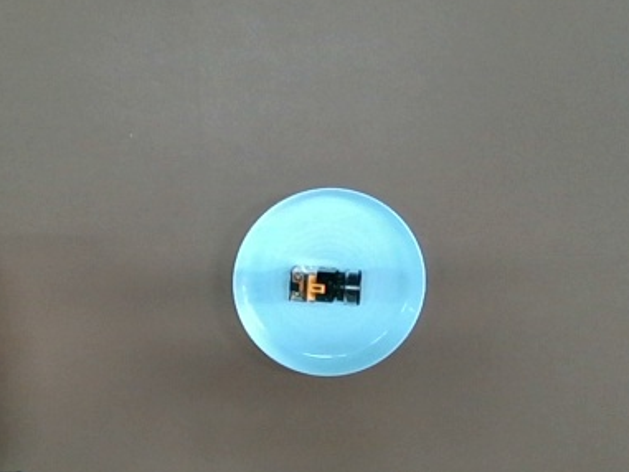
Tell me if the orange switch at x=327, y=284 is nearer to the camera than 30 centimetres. no
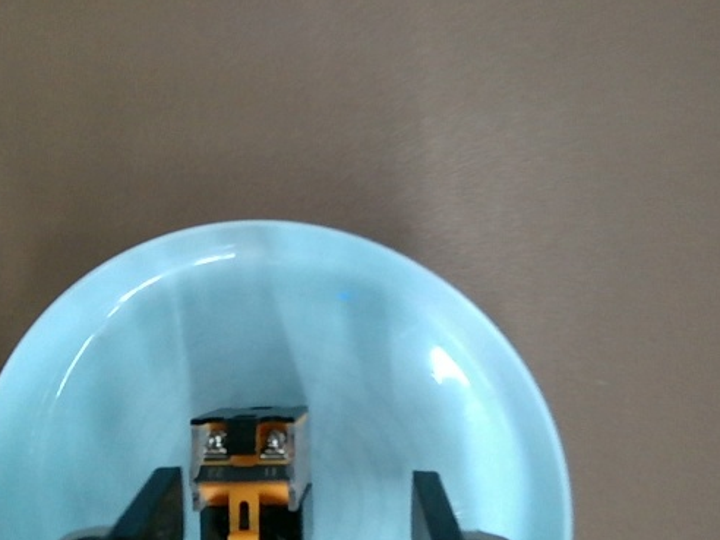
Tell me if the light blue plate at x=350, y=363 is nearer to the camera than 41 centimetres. yes
